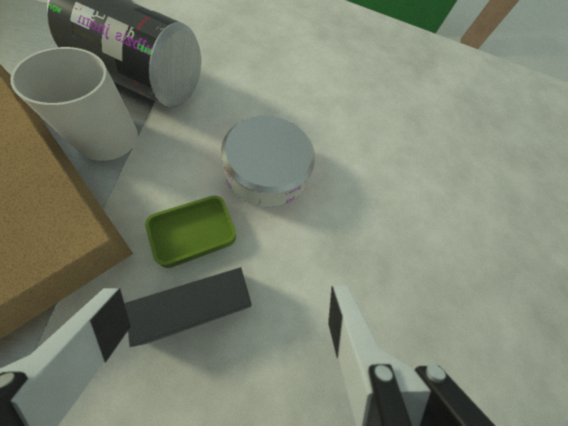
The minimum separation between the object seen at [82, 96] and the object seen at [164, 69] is 1.5 cm.
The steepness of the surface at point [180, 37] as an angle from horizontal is 90 degrees.
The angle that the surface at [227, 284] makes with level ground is 0 degrees.
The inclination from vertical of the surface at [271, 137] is 90 degrees.
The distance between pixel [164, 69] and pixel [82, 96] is 8.0 cm.
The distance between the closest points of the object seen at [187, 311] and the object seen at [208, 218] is 2.2 cm.
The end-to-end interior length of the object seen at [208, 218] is 6.1 cm.
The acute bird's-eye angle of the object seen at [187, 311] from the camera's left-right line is 19 degrees.
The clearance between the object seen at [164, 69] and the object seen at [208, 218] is 10.6 cm.
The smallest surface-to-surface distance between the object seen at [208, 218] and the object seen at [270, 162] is 1.4 cm.
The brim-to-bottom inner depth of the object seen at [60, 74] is 6.3 cm.
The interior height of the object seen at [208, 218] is 0.9 cm.
